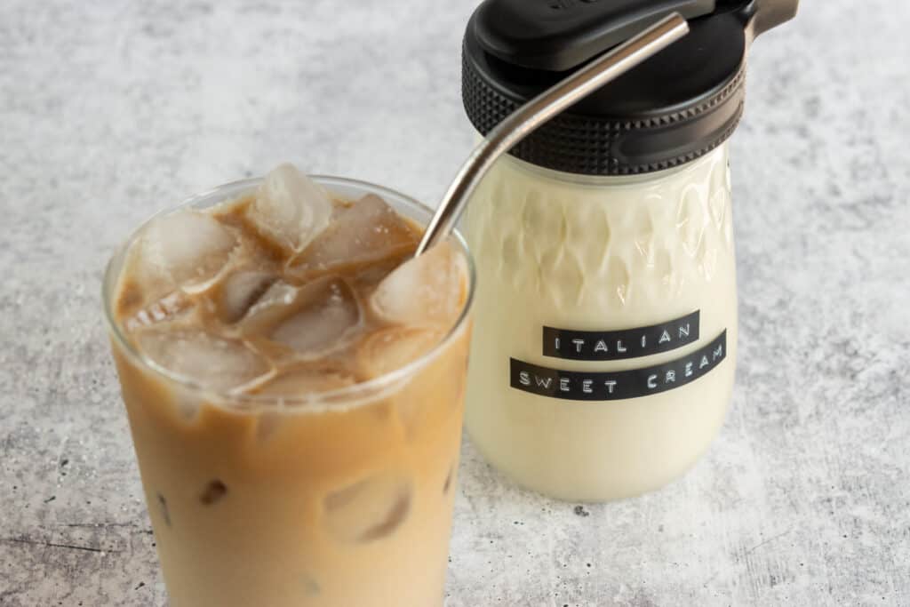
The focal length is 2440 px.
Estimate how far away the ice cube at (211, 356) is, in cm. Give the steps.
Edges: (134, 341), (267, 378)
True span ~ 3.3 cm
Span in pixels = sqrt((267 - 134)**2 + (378 - 341)**2) = 138 px
Distance = focal length * true span / span in pixels = 2440 * 3.3 / 138 = 58.3 cm
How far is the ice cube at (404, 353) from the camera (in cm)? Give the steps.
Edges: (355, 369), (446, 332)
True span ~ 2.3 cm
Span in pixels = sqrt((446 - 355)**2 + (369 - 332)**2) = 98 px
Distance = focal length * true span / span in pixels = 2440 * 2.3 / 98 = 57.3 cm
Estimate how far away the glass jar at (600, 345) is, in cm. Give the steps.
Edges: (600, 177), (600, 502)
True span ~ 8.8 cm
Span in pixels = 502 - 177 = 325 px
Distance = focal length * true span / span in pixels = 2440 * 8.8 / 325 = 66.1 cm
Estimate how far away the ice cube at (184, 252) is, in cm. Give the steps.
Edges: (134, 268), (236, 235)
True span ~ 2.6 cm
Span in pixels = sqrt((236 - 134)**2 + (268 - 235)**2) = 107 px
Distance = focal length * true span / span in pixels = 2440 * 2.6 / 107 = 59.3 cm
